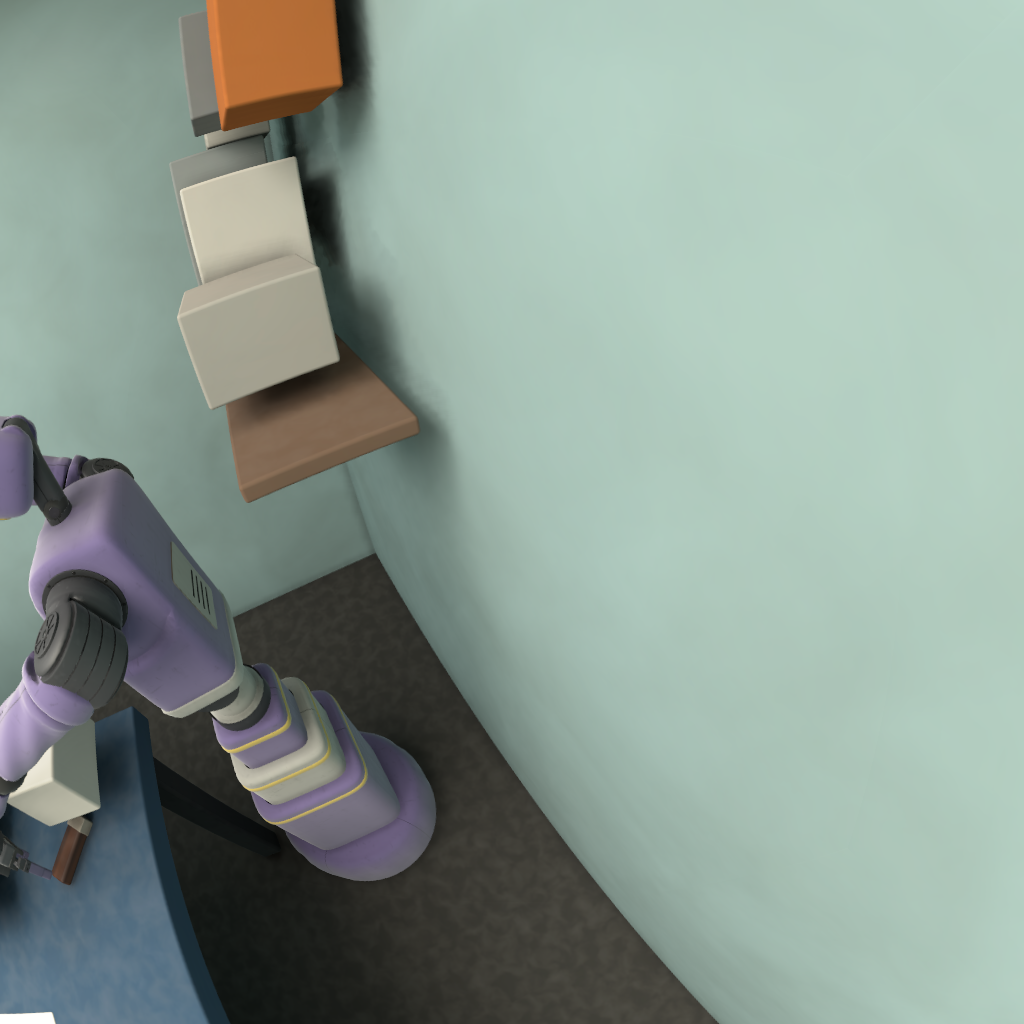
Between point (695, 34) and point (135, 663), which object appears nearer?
point (695, 34)

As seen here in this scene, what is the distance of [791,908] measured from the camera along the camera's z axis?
0.317 metres

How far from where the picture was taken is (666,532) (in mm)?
316

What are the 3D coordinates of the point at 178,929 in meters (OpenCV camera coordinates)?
(-0.497, 0.622, 0.430)

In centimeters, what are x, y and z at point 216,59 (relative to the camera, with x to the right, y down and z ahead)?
(-32.0, -49.1, 30.7)

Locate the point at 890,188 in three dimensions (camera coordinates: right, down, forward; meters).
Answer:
(0.132, -0.113, 0.111)

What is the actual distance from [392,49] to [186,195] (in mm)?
379

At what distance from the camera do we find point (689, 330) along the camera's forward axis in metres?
0.230

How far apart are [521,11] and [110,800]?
3.741 feet

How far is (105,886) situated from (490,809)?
102.9 centimetres

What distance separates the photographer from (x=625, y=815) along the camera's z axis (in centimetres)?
62.2

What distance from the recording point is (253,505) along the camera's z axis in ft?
5.287

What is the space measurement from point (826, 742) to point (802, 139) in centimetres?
31.6

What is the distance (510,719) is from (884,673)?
93.0 centimetres

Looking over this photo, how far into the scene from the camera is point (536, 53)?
0.210m

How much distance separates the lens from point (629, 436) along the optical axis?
0.311 meters

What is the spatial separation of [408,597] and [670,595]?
4.683 ft

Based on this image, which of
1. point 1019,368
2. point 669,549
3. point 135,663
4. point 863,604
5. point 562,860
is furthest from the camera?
point 562,860

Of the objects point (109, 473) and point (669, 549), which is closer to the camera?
point (669, 549)

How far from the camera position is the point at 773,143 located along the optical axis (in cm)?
14.0

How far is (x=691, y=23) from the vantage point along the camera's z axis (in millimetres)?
131

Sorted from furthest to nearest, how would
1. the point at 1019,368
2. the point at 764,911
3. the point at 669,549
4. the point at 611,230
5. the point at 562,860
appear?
the point at 562,860
the point at 764,911
the point at 669,549
the point at 611,230
the point at 1019,368

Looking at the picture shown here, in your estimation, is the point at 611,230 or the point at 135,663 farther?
the point at 135,663
